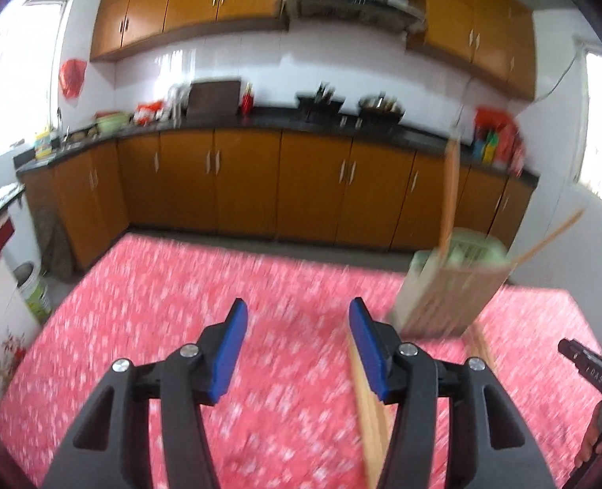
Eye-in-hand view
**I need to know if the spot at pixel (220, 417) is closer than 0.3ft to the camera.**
No.

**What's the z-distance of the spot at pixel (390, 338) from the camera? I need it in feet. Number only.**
0.3

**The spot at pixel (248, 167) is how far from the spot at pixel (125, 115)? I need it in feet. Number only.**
4.3

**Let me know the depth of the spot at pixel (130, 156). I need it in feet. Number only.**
4.1

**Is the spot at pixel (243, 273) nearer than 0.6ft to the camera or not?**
No.

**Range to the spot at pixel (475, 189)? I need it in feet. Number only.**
4.2

